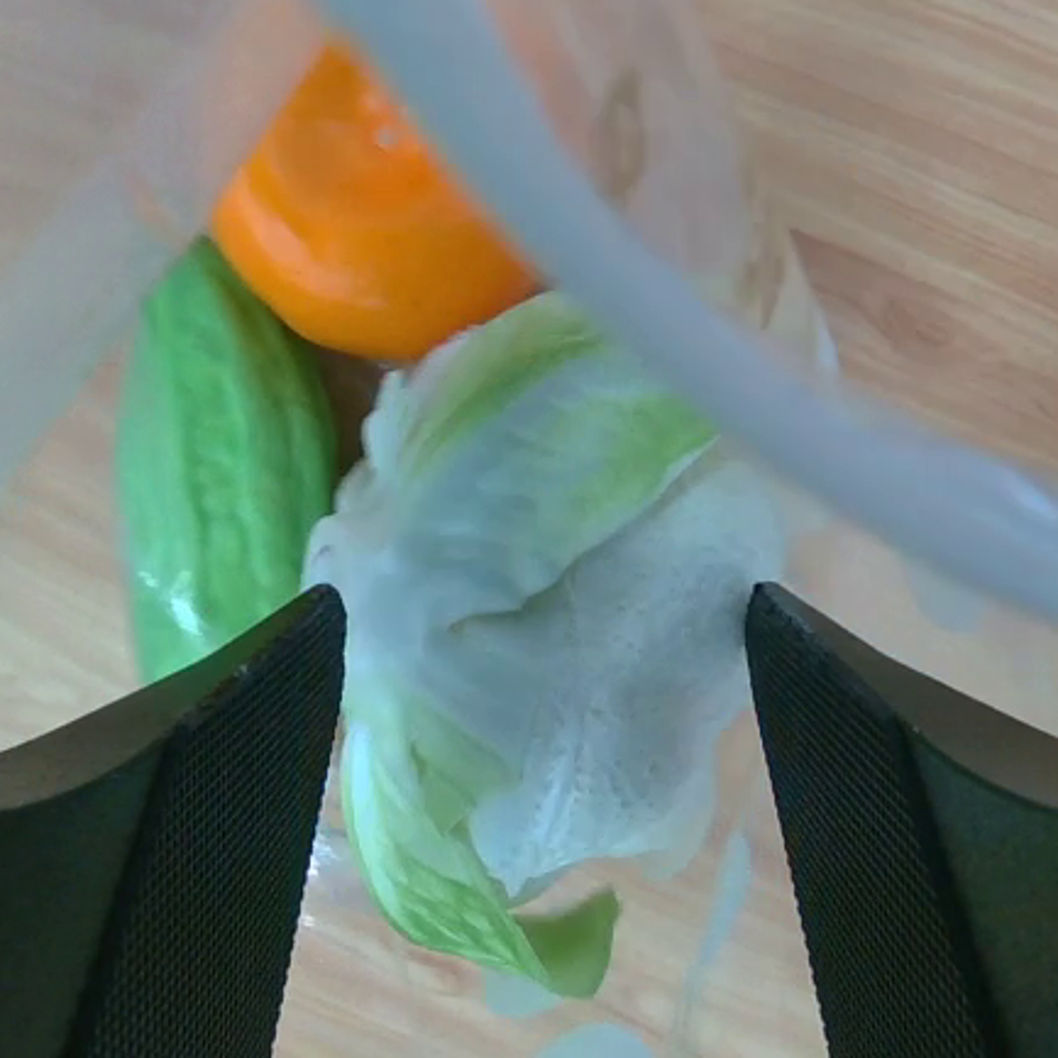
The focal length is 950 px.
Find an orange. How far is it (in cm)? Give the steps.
Pixel: (345, 221)
Edges: (264, 302), (438, 164)
Size in the image = √((438 − 264)² + (302 − 164)²) = 222 px
True size ≈ 4.6 cm
Depth = focal length × true size / size in the image = 950 × 4.6 / 222 = 19.7 cm
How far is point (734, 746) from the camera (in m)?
0.24
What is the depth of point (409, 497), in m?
0.15
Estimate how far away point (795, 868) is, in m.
0.13
